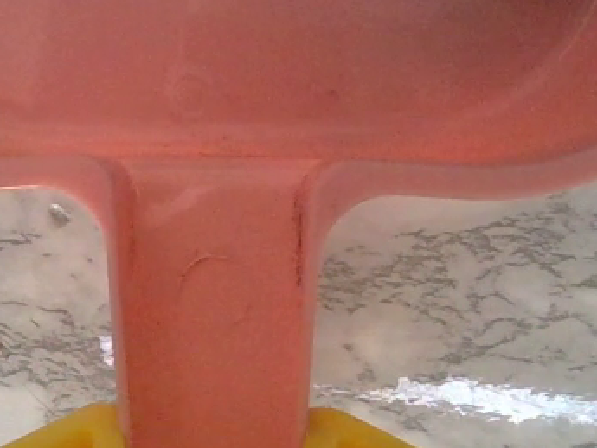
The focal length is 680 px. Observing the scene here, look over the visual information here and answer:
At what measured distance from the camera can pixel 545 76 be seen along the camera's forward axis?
0.374 feet

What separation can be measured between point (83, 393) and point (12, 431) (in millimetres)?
19

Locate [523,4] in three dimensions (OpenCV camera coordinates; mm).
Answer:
(35, -35, 113)

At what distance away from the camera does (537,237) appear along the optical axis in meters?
0.12

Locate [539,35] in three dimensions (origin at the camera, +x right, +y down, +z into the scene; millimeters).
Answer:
(38, -30, 114)

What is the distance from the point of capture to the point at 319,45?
0.371 ft

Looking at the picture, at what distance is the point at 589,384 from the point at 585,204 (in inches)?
1.29

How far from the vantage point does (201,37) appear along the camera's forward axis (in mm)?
112

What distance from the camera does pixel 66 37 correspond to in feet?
0.36

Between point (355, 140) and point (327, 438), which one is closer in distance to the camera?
point (327, 438)

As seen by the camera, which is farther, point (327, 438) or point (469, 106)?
point (469, 106)

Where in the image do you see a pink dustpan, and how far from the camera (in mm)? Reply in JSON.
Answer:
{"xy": [180, 19], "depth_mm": 111}

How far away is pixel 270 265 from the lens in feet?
0.29

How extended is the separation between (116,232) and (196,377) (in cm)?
2.1

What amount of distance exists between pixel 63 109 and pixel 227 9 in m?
0.03

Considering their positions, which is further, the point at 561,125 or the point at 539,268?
the point at 539,268

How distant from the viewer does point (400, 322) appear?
0.410 ft

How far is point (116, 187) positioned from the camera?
81 millimetres
